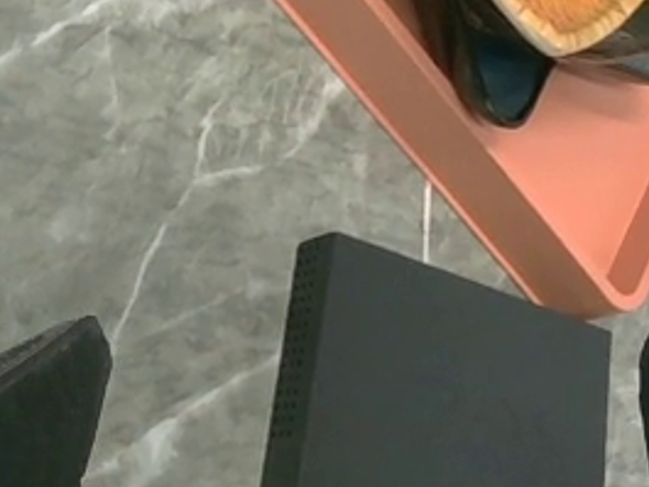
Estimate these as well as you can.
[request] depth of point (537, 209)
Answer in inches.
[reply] Approximately 15.8 in
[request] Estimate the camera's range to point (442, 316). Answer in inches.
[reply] Approximately 14.8 in
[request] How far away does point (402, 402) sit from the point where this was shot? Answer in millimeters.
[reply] Approximately 359 mm
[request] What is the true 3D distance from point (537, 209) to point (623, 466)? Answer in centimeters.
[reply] Approximately 14.8 cm
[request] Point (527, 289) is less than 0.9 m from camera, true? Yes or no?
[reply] Yes
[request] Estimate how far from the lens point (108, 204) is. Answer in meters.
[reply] Approximately 0.333 m
